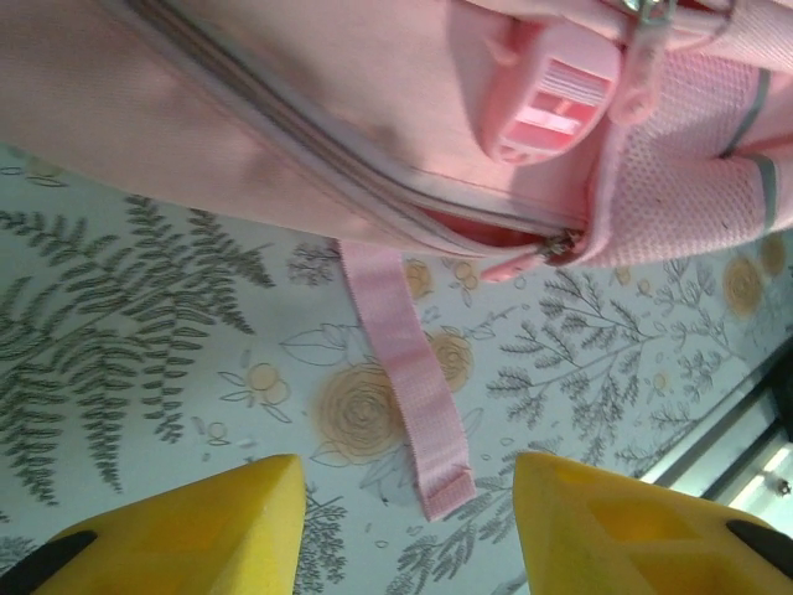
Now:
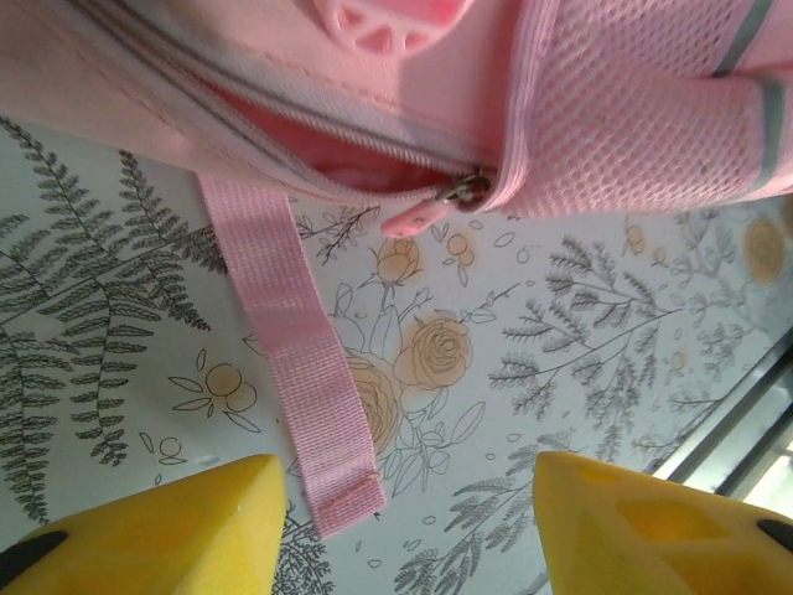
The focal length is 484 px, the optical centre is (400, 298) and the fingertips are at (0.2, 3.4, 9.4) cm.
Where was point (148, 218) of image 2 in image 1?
[210, 240]
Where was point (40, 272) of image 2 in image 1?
[124, 281]
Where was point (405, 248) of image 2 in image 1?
[417, 272]
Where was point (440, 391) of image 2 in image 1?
[443, 396]
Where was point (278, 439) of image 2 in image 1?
[305, 429]
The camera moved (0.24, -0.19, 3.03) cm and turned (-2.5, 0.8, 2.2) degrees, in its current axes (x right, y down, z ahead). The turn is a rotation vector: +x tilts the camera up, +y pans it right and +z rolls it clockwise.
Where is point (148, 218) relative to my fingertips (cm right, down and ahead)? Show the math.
In image 1: (210, 240)
Lens distortion: small
Without the rotation = (210, 240) rotated by (2.5, -0.8, -2.2) degrees = (198, 226)
Shift in x = 198 - 148 = 50 px
Pixels from centre = 198 - 400 = -202 px
Depth = (focal length · move right - pixels from centre · move ahead) / shift = (484 · 0.24 - (-202) · 3.03) / 50 = (116.16 - (-612.06)) / 50 = 728.22 / 50 = 14.6 cm
Right of the camera = (x - centre x) · depth / focal length = (148 - 400) · 14.6 / 484 = -7.6 cm
Down from the camera = (y - centre y) · depth / focal length = (218 - 298) · 14.6 / 484 = -2.4 cm
From the fingertips = (right, down, depth) - fingertips = (-7.6, -2.4, 14.6) - (0.2, 3.4, 9.4) = (-7.8, -5.8, 5.2) cm
Between the fingers? no
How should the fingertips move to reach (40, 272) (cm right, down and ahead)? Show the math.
In image 1: (124, 281)
Lens distortion: small
Without the rotation = (124, 281) rotated by (2.5, -0.8, -2.2) degrees = (114, 270)
Shift in x = 114 - 40 = 74 px
Pixels from centre = 114 - 400 = -286 px
Depth = (focal length · move right - pixels from centre · move ahead) / shift = (484 · 0.24 - (-286) · 3.03) / 74 = (116.16 - (-866.58)) / 74 = 982.74 / 74 = 13.3 cm
Right of the camera = (x - centre x) · depth / focal length = (40 - 400) · 13.3 / 484 = -9.9 cm
Down from the camera = (y - centre y) · depth / focal length = (272 - 298) · 13.3 / 484 = -0.7 cm
From the fingertips = (right, down, depth) - fingertips = (-9.9, -0.7, 13.3) - (0.2, 3.4, 9.4) = (-10.1, -4.1, 3.9) cm
Between the fingers? no
